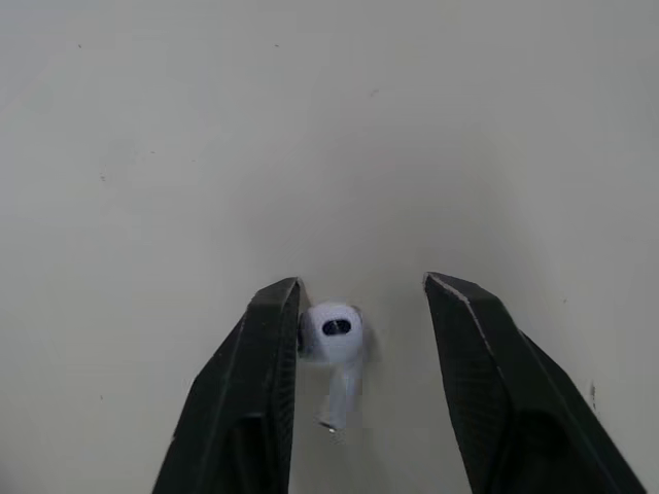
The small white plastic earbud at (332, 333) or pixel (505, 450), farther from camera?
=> the small white plastic earbud at (332, 333)
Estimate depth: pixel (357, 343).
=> 96 millimeters
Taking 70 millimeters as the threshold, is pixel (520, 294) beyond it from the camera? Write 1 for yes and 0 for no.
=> 1
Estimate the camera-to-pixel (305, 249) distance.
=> 103 millimeters
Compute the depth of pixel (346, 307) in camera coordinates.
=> 98 millimeters
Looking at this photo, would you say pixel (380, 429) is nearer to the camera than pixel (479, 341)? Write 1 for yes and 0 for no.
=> 0
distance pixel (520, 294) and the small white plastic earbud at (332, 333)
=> 53 millimeters
